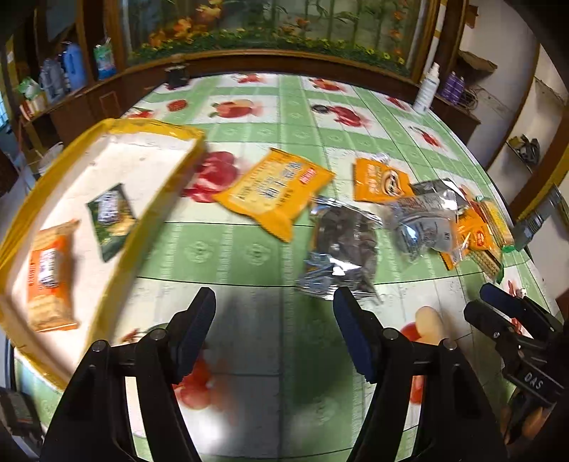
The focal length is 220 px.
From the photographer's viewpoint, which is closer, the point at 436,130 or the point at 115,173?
the point at 115,173

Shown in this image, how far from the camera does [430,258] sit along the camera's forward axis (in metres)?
0.19

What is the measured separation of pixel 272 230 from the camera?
180 mm

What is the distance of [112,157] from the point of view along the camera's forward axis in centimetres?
23.3

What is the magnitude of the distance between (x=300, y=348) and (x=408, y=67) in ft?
5.10

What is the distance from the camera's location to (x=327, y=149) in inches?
10.79

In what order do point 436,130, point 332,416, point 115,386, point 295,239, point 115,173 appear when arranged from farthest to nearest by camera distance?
point 436,130, point 115,173, point 295,239, point 332,416, point 115,386

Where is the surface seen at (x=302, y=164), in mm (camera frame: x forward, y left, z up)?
(216, -29, 70)

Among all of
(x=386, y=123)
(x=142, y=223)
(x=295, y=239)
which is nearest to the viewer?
(x=142, y=223)

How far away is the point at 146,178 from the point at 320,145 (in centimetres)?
22.7

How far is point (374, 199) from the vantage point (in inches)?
8.46

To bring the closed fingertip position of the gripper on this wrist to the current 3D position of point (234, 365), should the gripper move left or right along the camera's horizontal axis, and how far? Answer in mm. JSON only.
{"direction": "left", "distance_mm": 27}

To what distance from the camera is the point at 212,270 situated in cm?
16.9

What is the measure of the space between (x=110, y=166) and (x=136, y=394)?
0.27 meters

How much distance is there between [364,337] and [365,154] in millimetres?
272

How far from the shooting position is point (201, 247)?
0.591 ft

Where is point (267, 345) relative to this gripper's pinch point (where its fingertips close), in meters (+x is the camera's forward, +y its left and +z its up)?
(0.008, 0.004, -0.044)

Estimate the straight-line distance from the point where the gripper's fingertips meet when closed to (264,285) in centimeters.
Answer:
3.5

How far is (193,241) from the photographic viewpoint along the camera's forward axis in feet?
0.60

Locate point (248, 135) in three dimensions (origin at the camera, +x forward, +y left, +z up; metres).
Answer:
(0.282, 0.035, 0.136)

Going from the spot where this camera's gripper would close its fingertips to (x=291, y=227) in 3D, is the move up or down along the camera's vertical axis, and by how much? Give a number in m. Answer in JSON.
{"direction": "up", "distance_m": 0.039}

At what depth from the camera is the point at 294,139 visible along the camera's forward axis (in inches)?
11.10

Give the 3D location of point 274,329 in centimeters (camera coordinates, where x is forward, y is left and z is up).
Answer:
(14.6, 0.0, -6.8)

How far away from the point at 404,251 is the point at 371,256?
5.4 centimetres

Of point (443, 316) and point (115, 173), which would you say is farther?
point (115, 173)

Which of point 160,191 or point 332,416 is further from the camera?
point 160,191

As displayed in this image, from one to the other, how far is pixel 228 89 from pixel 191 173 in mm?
313
